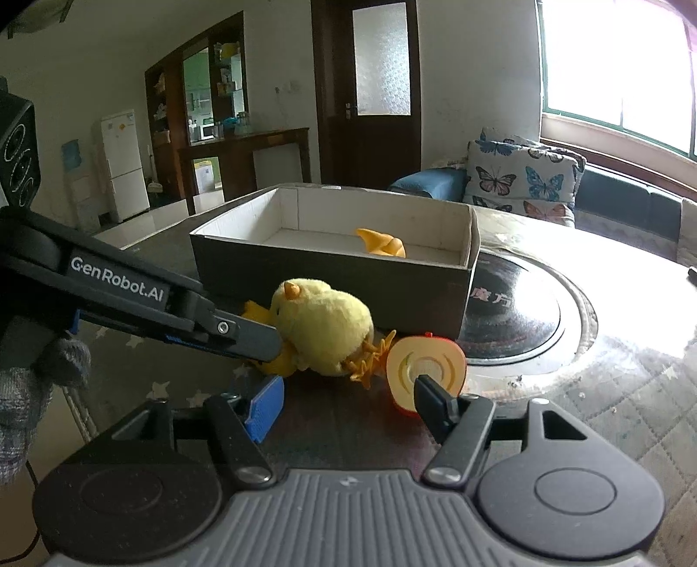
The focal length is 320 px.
The z-distance from the camera to the round orange-and-cream toy at (427,362) is 204 millimeters.
Out of the spot at (216,325) and the glossy dark disc at (514,314), the one further from the camera is the glossy dark disc at (514,314).
Of the spot at (525,121) and the spot at (122,398), the camera is farther from the spot at (525,121).
The distance from the camera to the spot at (555,209) is 1310 millimeters.
The distance from the camera to the spot at (599,406) is 187 millimeters.
